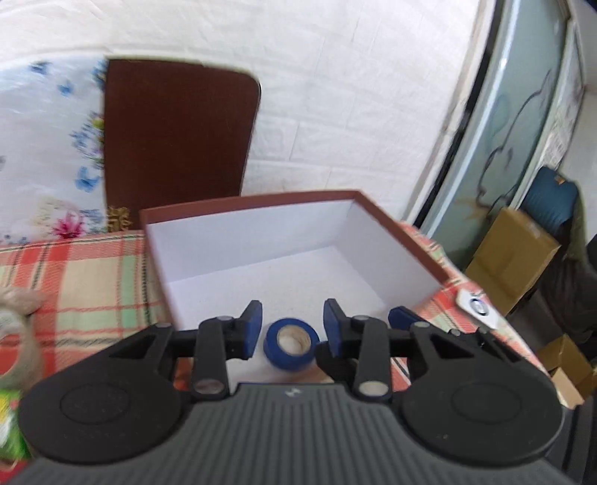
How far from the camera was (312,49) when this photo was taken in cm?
34.8

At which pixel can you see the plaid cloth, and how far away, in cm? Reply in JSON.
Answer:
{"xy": [86, 284], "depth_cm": 25.9}

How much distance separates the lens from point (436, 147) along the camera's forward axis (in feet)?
1.988

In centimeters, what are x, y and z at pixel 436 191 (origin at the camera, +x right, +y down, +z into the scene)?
(42.7, -14.4, 72.5)

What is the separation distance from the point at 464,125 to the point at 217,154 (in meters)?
0.659

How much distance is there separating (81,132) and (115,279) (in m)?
0.188

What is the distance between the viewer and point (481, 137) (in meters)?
0.651

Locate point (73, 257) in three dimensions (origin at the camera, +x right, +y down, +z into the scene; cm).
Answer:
(-27.9, 2.1, 27.9)

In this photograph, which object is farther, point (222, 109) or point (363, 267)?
point (363, 267)

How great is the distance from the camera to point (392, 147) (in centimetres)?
54.9

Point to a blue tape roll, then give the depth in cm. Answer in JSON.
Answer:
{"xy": [291, 341], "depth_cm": 27.6}

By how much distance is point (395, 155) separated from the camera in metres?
0.568

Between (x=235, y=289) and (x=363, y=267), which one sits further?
(x=363, y=267)

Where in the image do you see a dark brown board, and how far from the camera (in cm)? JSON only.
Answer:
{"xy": [175, 131], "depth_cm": 31.8}

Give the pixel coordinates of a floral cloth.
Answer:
[48, 149]

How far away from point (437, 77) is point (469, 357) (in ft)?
2.089

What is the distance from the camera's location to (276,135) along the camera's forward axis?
0.417 metres

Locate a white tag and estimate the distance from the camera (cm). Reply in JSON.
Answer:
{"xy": [477, 306], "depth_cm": 40.1}

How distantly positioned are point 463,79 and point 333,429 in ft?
2.454

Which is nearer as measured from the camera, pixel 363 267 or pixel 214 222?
pixel 214 222

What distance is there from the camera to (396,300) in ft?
1.133

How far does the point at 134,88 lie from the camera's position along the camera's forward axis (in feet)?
0.852
